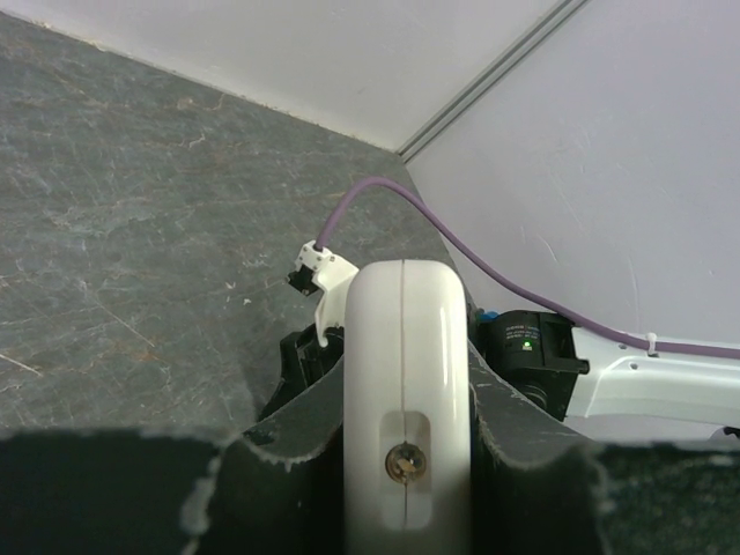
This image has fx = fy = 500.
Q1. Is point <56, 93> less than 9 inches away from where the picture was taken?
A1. no

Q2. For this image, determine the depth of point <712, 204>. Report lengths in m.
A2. about 0.716 metres

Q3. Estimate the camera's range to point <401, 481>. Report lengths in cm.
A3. about 7.4 centimetres

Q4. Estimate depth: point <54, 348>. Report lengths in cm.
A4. about 41.5 centimetres

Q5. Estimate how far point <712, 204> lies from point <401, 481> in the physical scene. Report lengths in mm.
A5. about 842 millimetres

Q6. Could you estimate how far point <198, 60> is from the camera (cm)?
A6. about 72.4 centimetres

